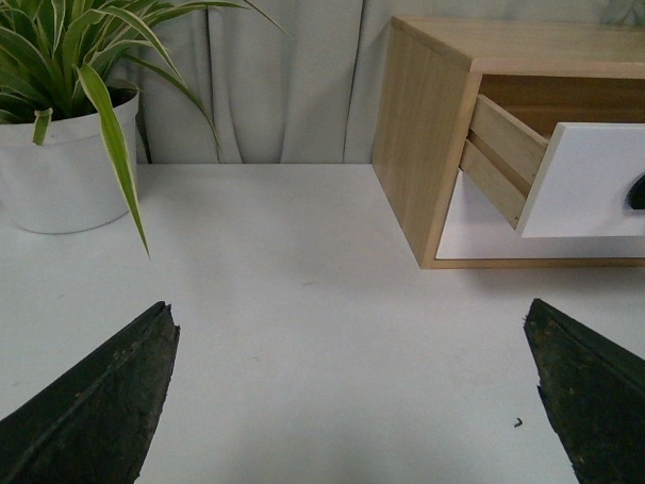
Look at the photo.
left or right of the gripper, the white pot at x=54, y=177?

left

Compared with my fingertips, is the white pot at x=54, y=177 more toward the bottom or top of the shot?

Top.

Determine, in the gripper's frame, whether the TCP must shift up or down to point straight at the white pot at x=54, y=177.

Down.

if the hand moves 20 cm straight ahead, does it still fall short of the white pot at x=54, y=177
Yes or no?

Yes.

